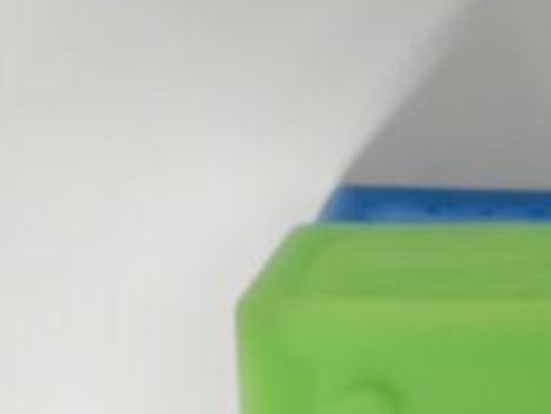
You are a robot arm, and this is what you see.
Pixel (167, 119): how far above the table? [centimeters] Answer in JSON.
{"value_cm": 0.0}

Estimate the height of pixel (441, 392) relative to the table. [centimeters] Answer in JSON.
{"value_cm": 10.5}

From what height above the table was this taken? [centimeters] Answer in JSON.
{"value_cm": 24.7}

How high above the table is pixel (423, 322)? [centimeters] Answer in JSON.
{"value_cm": 10.4}

